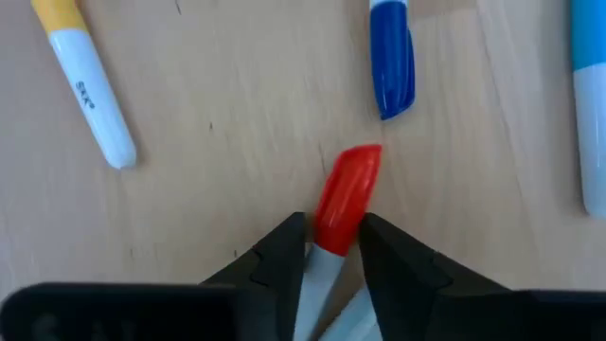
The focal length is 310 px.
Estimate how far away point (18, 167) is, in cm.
10.7
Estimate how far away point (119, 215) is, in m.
0.10
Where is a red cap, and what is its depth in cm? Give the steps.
Position in the image: (352, 179)
Edges: (326, 249), (364, 146)
Span in the image = sqrt((364 - 326)**2 + (249 - 146)**2) = 110 px
Real span ~ 3.4 cm
Distance = focal length * real span / span in the image = 310 * 3.4 / 110 = 9.6 cm
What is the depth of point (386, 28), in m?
0.09
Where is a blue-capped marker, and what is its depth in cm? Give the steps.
Position in the image: (392, 57)
Edges: (371, 60), (412, 57)
Span in the image = sqrt((412 - 371)**2 + (60 - 57)**2) = 41 px
Real span ~ 1.3 cm
Distance = focal length * real span / span in the image = 310 * 1.3 / 41 = 9.8 cm
